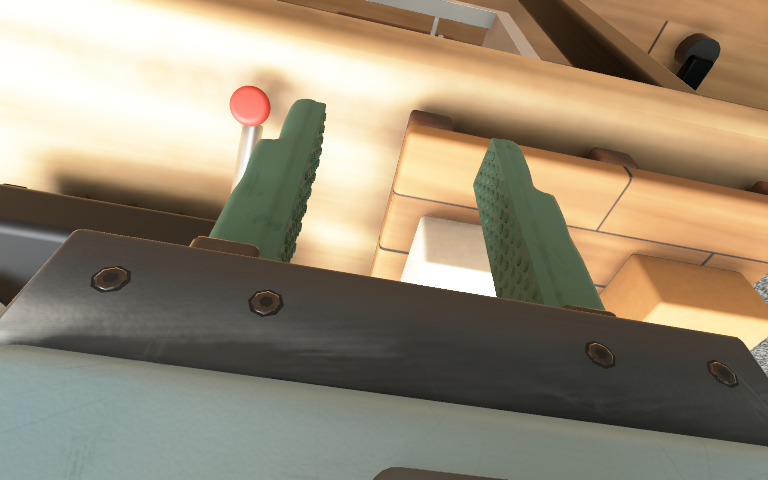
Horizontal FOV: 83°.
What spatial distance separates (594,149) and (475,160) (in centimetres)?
8.4

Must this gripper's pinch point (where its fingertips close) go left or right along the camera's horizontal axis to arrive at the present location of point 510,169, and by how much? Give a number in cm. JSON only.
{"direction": "right", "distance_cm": 3.1}

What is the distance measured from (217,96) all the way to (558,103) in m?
0.207

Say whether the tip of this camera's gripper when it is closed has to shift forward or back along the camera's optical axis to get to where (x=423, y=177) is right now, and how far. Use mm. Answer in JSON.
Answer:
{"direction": "forward", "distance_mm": 99}

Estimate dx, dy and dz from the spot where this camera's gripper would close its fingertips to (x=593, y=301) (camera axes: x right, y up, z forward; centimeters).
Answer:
(3.8, -4.6, -5.6)

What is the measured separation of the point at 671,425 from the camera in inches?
2.32

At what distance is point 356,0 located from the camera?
0.899m

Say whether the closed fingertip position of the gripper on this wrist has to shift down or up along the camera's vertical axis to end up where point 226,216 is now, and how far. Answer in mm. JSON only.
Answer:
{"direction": "down", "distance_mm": 27}

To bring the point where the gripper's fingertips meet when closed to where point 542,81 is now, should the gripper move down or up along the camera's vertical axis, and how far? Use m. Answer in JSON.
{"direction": "up", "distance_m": 0.062}

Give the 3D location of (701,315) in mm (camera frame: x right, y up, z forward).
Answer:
(184, -44, 251)

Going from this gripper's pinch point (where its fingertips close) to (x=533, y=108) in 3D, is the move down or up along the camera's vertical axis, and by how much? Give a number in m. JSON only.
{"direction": "up", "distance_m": 0.047}

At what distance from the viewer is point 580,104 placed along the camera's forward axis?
0.260 m

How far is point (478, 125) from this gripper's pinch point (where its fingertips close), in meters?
0.138

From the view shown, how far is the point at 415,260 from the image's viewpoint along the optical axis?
257 millimetres

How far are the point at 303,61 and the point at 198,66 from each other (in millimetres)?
62

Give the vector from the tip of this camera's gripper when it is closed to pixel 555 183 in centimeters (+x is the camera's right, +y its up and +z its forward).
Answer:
(9.2, 0.0, 9.9)

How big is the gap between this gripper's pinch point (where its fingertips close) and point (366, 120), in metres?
0.130

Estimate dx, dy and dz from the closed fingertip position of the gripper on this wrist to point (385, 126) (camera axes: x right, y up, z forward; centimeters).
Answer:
(-0.6, 3.9, 12.4)

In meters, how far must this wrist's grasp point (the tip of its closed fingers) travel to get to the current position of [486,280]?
0.116

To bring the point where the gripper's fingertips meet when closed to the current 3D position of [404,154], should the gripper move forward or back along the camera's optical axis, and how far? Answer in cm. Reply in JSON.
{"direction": "forward", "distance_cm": 9.2}
